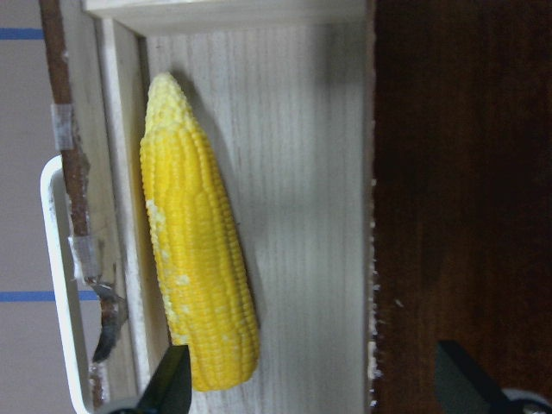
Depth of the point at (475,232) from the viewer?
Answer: about 17.5 centimeters
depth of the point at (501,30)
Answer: about 16.4 centimeters
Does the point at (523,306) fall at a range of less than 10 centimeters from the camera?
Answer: no
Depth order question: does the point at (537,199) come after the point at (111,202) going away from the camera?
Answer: no
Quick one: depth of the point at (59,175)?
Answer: about 22.4 centimeters
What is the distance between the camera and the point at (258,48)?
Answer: about 24.5 centimeters
